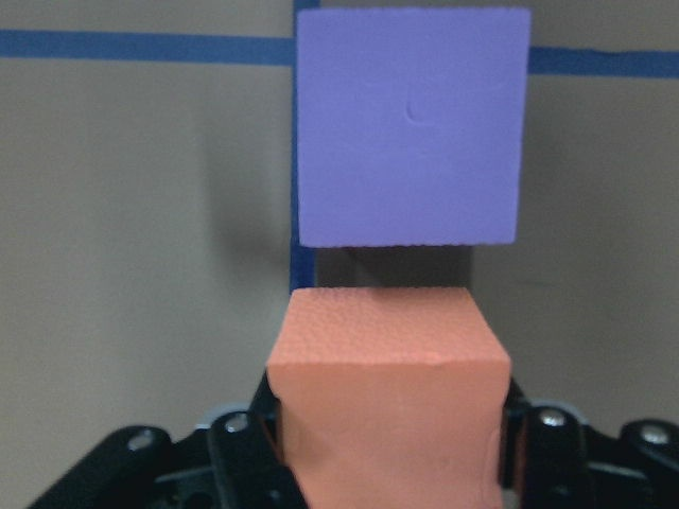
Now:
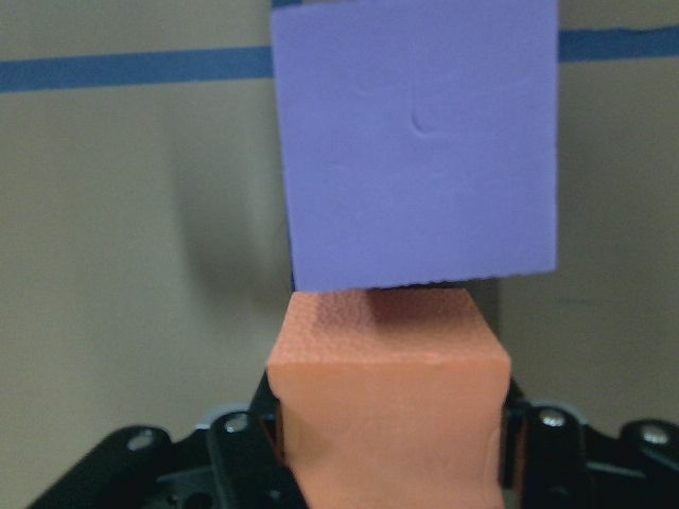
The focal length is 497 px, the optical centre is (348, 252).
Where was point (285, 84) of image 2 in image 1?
[307, 72]
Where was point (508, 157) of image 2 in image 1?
[482, 146]
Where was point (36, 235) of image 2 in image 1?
[65, 189]
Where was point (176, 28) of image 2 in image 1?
[207, 15]
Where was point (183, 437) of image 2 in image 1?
on the gripper
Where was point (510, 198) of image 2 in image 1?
[482, 180]
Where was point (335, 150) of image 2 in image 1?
[343, 129]
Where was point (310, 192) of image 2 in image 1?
[320, 162]
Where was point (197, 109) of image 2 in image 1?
[219, 88]
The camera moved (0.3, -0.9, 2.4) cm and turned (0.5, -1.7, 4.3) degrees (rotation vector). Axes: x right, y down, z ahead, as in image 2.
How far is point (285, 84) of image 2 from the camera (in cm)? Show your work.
Same point in image 1: (307, 72)
Lens distortion: small
Without the rotation = (307, 72) rotated by (-0.5, 1.7, -4.3) degrees = (309, 80)
Disparity in x = 309 − 285 = 24 px
Pixels from centre = 309 − 348 = -39 px
Depth = (focal length × move right − pixels from centre × move ahead) ÷ disparity = (497 × 0.3 − (-39) × 2.4) ÷ 24 = (149.1 − (-93.6)) ÷ 24 = 242.7 ÷ 24 = 10.1 cm
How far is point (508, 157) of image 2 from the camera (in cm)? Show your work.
Same point in image 1: (482, 146)
Lens distortion: small
Without the rotation = (482, 146) rotated by (-0.5, 1.7, -4.3) degrees = (489, 139)
Disparity in x = 489 − 508 = -19 px
Pixels from centre = 489 − 348 = 141 px
Depth = (focal length × move right − pixels from centre × move ahead) ÷ disparity = (497 × 0.3 − 141 × 2.4) ÷ (-19) = (149.1 − 338.4) ÷ (-19) = -189.3 ÷ (-19) = 10.0 cm
